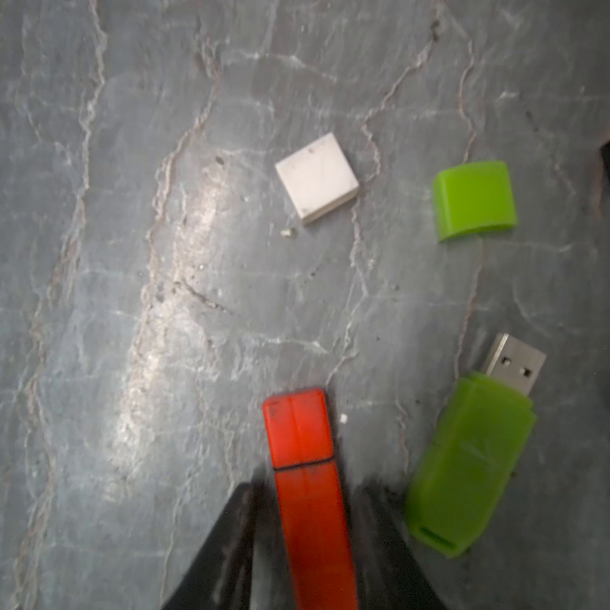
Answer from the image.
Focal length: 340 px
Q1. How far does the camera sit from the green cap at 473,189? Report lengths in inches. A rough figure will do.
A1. Close to 4 in.

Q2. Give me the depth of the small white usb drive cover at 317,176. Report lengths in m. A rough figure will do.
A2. I'd say 0.09 m.

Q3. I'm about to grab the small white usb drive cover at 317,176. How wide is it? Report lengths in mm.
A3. Maybe 18 mm.

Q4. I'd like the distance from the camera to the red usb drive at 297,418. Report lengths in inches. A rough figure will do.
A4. 3 in or so.

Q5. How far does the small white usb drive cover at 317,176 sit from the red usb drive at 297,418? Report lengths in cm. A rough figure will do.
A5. roughly 6 cm

